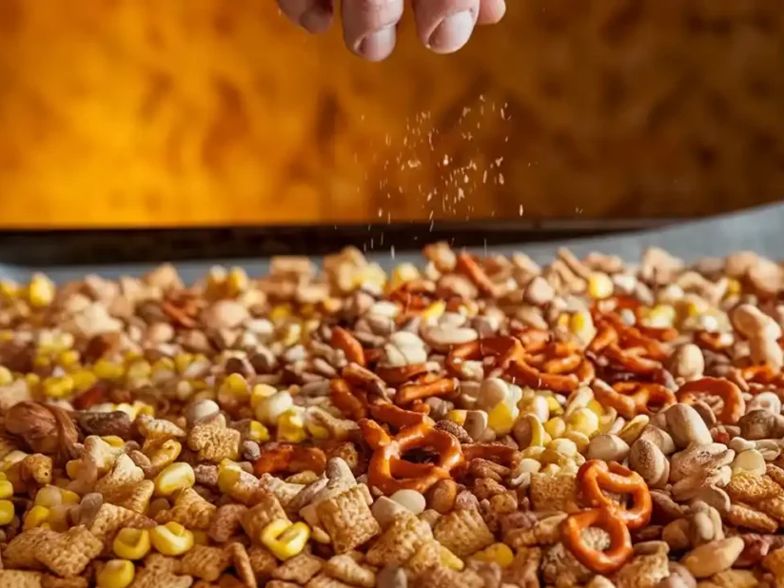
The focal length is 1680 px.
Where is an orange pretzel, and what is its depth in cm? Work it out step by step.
Position in the image: (407, 469)
Opposite edges: (373, 456), (462, 457)
Span in the image = sqrt((462 - 373)^2 + (457 - 456)^2) = 89 px
True span ≈ 3.2 cm
Distance = focal length * true span / span in the image = 1680 * 3.2 / 89 = 60.4 cm
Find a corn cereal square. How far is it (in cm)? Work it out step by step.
Position in the image: (348, 519)
Opposite edges: (344, 492), (352, 550)
Span in the image = sqrt((352 - 344)^2 + (550 - 492)^2) = 59 px
True span ≈ 1.9 cm
Distance = focal length * true span / span in the image = 1680 * 1.9 / 59 = 54.1 cm
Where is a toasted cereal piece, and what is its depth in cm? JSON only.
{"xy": [443, 586], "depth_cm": 53.0}
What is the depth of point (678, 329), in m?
0.770
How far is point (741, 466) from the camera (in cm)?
59.7
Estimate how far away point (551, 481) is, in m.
0.579
